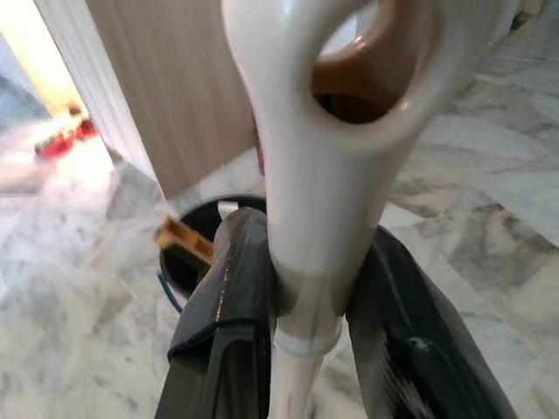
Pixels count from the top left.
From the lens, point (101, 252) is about 114.2 cm away.
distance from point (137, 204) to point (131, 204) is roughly 2.4 cm
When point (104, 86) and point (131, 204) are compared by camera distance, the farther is point (131, 204).
